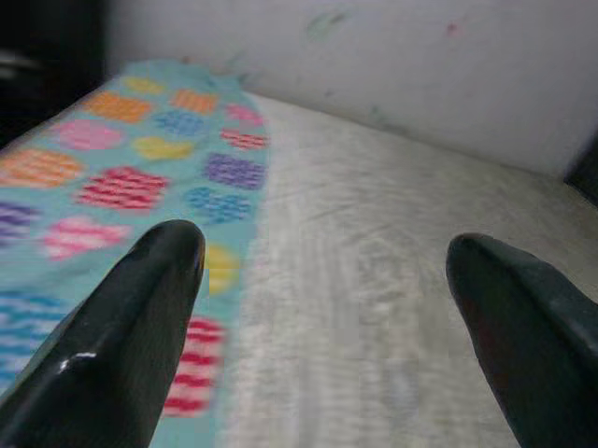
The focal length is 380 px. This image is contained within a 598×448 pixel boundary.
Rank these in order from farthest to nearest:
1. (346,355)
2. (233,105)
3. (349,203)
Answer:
1. (233,105)
2. (349,203)
3. (346,355)

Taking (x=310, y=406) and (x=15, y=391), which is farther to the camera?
(x=310, y=406)

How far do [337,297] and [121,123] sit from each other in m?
0.646

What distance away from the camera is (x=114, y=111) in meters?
0.913

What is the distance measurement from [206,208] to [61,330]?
26.80 inches

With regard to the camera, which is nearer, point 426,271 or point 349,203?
point 426,271

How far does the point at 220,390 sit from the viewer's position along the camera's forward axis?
448 millimetres

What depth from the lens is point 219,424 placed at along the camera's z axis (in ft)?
1.371

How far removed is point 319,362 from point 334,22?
1.135 metres

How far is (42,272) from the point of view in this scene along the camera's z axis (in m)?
0.513

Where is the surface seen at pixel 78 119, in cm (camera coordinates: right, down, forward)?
(-50.2, -23.6, 84.2)

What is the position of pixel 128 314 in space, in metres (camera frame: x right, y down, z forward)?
(-0.029, 0.015, 0.063)

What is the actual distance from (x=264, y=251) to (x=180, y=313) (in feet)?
1.936

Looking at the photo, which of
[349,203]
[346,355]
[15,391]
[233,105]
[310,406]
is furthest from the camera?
[233,105]

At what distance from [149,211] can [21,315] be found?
262mm

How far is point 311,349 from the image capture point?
533mm

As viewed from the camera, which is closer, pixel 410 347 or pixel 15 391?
pixel 15 391

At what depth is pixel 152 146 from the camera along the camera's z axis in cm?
84.4

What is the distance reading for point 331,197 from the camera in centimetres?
89.5

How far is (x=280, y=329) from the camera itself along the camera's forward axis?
1.791 feet

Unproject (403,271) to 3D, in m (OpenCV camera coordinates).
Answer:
(0.195, 0.091, 0.739)

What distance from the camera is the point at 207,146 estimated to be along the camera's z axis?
919mm

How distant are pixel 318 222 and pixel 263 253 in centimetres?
16.9
